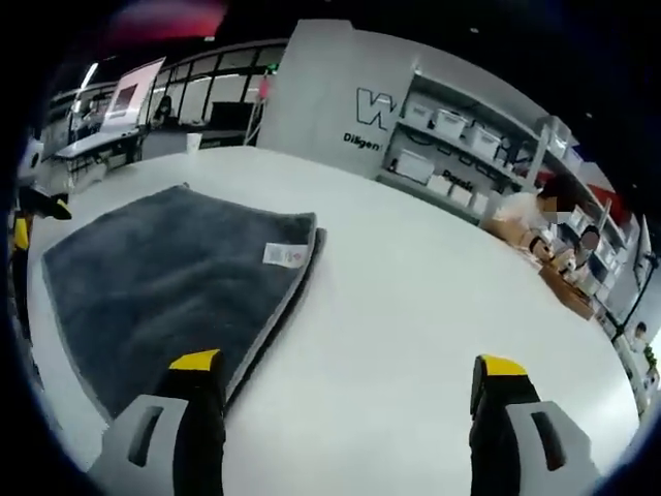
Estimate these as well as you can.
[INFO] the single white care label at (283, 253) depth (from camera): 25.4 centimetres.
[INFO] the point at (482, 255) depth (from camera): 57.1 centimetres.
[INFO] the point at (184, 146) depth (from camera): 159.0 centimetres.
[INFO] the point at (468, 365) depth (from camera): 20.4 centimetres.
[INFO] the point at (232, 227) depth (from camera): 27.8 centimetres.
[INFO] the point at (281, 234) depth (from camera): 28.5 centimetres.
